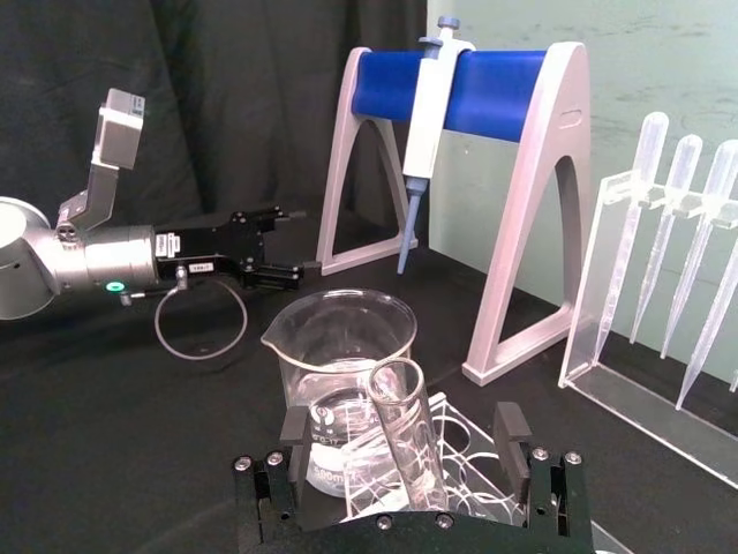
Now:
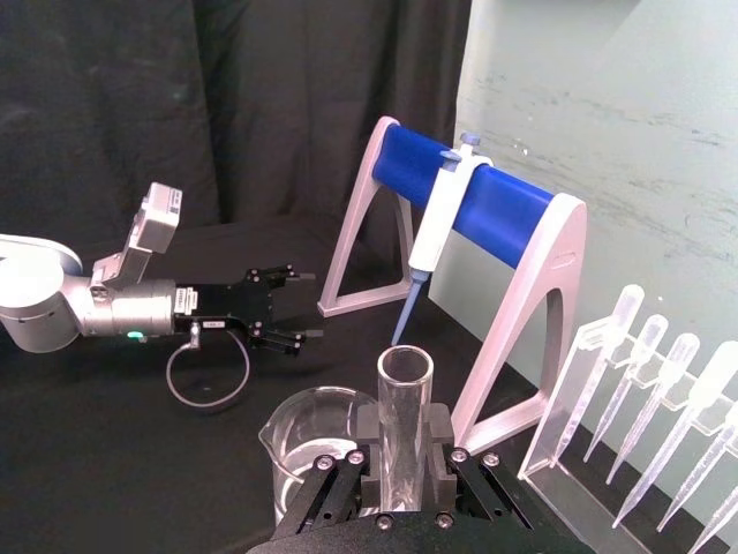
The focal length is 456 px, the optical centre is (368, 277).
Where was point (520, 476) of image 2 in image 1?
[563, 384]
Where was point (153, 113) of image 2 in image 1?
hidden
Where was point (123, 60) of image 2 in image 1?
[80, 45]
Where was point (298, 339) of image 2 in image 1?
[295, 272]
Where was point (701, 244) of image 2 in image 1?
[702, 142]
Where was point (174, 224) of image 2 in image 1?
[139, 126]
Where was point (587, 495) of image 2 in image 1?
[638, 389]
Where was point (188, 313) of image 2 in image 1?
[171, 256]
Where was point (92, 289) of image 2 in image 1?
[59, 231]
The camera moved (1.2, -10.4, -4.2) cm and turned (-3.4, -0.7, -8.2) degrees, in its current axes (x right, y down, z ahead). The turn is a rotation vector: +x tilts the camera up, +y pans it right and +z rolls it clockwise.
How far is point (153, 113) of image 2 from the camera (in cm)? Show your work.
Match in image 1: hidden, so can't triangulate
Estimated depth ≈ 72.7 cm
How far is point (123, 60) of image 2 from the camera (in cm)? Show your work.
Match in image 1: (80, 45)
Lens distortion: small
With the camera's turn undone = (80, 45) rotated by (3.4, 0.7, 8.2) degrees = (117, -28)
Parallax in y = -28 - 60 = -88 px
Pixels from centre = -28 - 277 = -305 px
Depth = (focal length · move down - pixels from centre · move ahead) / parallax = (456 · (-10.4) - (-305) · (-4.2)) / (-88) = (-4742.4 - 1281) / (-88) = -6023.4 / (-88) = 68.4 cm
